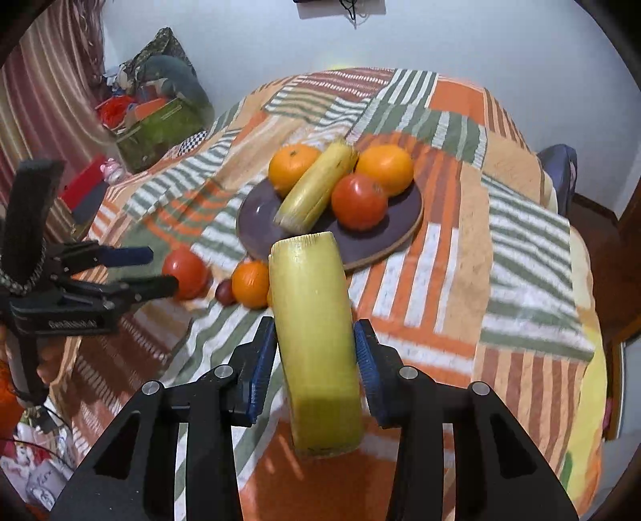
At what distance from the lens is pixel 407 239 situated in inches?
7.93

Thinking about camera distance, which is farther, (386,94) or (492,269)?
(386,94)

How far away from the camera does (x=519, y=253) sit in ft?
0.551

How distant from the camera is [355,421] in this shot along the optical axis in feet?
0.312

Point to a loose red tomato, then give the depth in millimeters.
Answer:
(185, 273), 196 millimeters

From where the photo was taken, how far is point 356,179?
0.196 meters

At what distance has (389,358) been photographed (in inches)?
3.34

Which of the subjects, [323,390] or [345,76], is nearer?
[323,390]

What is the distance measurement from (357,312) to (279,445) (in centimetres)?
10.5

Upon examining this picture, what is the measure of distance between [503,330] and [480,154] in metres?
0.276

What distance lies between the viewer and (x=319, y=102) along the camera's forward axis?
0.393 meters

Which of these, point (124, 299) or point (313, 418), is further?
point (124, 299)

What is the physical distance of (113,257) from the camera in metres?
0.172

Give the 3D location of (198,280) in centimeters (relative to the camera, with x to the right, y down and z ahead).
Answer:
(-10.3, 1.3, 20.4)

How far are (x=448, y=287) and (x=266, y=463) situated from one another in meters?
0.175

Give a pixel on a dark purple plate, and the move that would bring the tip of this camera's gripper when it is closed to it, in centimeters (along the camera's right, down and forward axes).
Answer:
(257, 225), offset (-5.9, -7.8, 12.0)

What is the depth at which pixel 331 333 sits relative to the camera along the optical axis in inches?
3.98

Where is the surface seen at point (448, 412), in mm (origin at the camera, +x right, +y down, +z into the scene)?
(43, 46, 60)

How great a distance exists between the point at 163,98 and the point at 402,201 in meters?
1.574
